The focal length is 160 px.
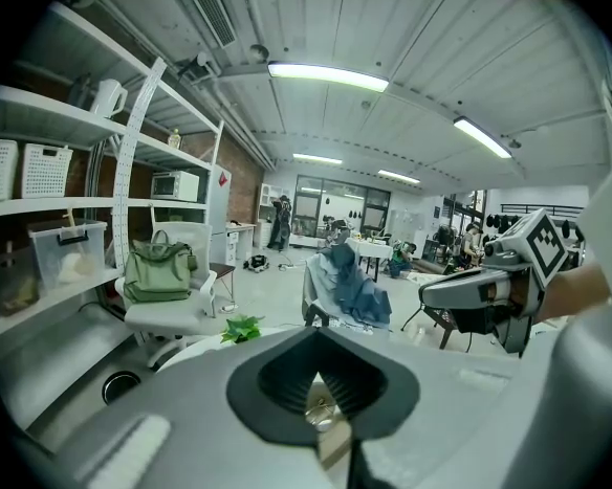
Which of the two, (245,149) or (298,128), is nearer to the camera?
(298,128)

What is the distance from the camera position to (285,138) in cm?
320.9

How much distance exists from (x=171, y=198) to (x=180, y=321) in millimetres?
1105

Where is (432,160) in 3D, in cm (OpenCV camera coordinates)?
(284.8, -194.7, 276.3)

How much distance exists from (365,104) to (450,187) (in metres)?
3.813

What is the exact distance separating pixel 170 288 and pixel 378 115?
3.275 m

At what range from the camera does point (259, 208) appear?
4460mm

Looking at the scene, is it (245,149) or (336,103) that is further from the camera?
(245,149)

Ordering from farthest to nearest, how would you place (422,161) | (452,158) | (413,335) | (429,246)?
(429,246), (422,161), (452,158), (413,335)

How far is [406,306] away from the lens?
6.315 ft

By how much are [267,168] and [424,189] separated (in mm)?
4942

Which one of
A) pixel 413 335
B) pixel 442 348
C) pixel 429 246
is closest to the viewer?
pixel 442 348

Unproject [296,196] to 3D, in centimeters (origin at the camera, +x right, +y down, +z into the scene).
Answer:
(-29.9, -142.4, 457.0)

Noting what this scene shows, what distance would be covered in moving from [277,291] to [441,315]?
1.863 m

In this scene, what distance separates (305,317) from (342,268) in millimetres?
358

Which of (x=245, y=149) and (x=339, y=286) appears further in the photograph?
(x=245, y=149)

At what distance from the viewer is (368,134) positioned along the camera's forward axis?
2606mm

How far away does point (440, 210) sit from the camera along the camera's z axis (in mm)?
4164

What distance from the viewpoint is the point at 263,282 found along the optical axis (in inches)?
87.96

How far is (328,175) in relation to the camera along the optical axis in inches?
173.49

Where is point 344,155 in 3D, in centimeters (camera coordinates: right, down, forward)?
(93.6, -224.0, 360.5)

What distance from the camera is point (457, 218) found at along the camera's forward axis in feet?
13.393

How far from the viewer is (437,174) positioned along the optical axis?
3.180m
